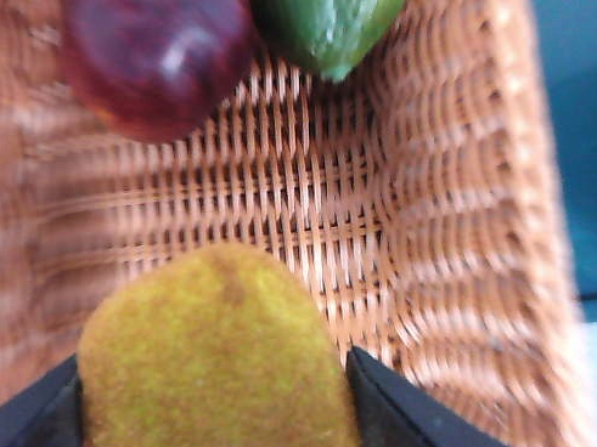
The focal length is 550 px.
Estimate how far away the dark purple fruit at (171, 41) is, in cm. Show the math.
True size ≈ 5.8 cm
Endpoints: (62, 41), (253, 41)
Apparent size = 253 - 62 = 191 px
Distance = focal length × true size / apparent size = 550 × 5.8 / 191 = 16.7 cm
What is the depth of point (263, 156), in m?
0.213
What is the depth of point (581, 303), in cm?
21.9
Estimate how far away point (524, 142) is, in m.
0.160
